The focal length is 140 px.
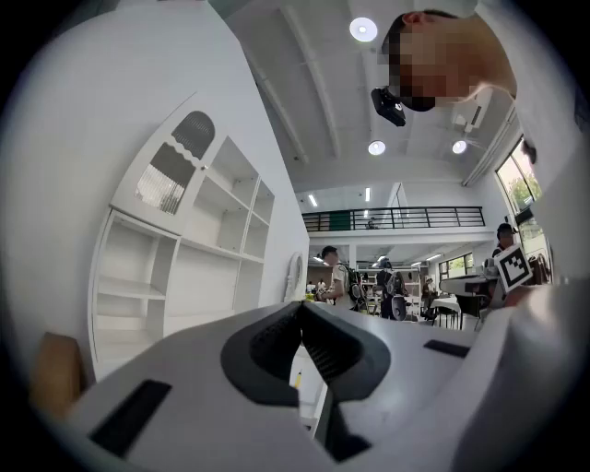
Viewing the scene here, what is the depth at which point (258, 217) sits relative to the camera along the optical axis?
1.023 meters

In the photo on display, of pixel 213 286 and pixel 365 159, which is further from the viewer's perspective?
pixel 365 159

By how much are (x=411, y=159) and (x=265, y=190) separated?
6337mm

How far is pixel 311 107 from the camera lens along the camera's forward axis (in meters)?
3.542

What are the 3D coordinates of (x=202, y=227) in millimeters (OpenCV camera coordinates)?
(-626, -47, 811)

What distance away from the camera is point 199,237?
31.23 inches

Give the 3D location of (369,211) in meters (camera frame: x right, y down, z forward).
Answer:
(2.533, -0.809, 4.574)

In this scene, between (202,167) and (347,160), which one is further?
(347,160)

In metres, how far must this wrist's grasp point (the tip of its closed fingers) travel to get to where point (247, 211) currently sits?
0.907

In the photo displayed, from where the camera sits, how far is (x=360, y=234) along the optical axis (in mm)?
4163

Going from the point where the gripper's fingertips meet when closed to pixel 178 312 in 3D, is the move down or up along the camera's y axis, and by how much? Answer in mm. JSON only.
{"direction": "down", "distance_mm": 417}

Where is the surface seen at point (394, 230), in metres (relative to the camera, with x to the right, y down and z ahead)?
(3.050, -0.139, 3.888)

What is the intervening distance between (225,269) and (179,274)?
14.81 inches

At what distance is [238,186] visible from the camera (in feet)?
3.421

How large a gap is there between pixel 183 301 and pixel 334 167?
5966 mm

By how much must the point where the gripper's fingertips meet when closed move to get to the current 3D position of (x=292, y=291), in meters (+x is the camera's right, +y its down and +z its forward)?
(-0.080, 0.794, 1.850)

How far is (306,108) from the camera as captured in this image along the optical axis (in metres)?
3.586

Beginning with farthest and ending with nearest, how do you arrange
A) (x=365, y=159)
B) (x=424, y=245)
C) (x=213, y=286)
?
(x=365, y=159) → (x=424, y=245) → (x=213, y=286)

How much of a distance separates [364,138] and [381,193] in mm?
2394

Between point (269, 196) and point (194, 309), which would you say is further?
point (269, 196)

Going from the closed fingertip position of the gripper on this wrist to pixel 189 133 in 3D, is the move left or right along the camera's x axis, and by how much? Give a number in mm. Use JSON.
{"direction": "left", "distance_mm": 494}

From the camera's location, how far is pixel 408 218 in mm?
3972

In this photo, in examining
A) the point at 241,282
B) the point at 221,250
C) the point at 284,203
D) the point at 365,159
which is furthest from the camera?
the point at 365,159

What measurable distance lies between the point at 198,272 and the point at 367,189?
6.200 metres

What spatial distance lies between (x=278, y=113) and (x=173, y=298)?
535.3 cm

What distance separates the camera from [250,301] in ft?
3.342

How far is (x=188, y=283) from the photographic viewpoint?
0.712 meters
